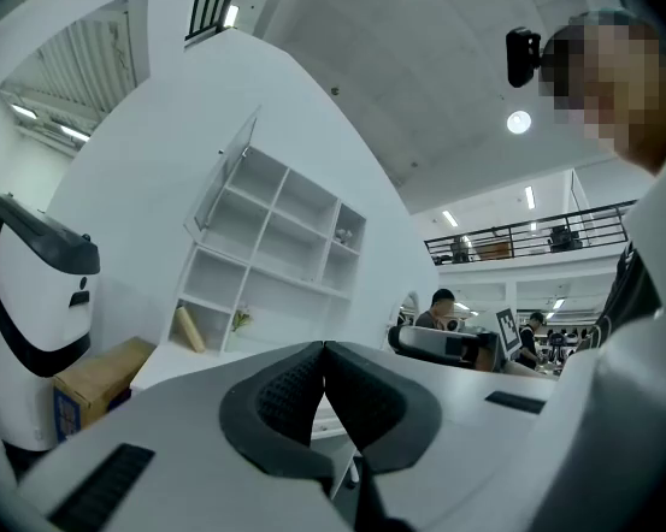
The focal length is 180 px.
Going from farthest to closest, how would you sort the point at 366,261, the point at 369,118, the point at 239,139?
the point at 369,118 → the point at 366,261 → the point at 239,139

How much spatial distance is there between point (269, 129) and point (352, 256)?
124.4cm

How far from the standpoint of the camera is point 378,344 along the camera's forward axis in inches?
69.39

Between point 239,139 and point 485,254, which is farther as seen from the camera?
point 485,254

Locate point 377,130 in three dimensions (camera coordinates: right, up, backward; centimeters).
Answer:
(125.5, 363.5, -412.6)

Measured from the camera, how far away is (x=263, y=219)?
43.15 inches

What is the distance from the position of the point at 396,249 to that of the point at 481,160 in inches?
183.25

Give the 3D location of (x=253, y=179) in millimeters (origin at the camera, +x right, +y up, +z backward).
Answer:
(-559, 609, -1134)

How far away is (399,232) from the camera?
207.4cm

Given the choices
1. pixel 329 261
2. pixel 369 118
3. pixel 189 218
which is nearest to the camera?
pixel 189 218

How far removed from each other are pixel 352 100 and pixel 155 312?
18.105 ft

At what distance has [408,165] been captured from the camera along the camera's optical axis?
4.749 m

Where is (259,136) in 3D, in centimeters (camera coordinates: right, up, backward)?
(-56.3, 100.8, -115.1)

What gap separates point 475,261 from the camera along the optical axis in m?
3.969

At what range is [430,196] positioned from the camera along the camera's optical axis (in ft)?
16.029

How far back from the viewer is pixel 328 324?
1413 mm

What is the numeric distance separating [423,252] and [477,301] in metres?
3.913

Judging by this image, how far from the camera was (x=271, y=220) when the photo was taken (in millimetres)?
1090

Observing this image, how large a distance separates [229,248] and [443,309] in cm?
177.1

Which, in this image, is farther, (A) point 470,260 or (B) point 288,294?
(A) point 470,260

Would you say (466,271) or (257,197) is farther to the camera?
(466,271)

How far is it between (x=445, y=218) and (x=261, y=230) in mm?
6059

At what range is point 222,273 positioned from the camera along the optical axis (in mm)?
991
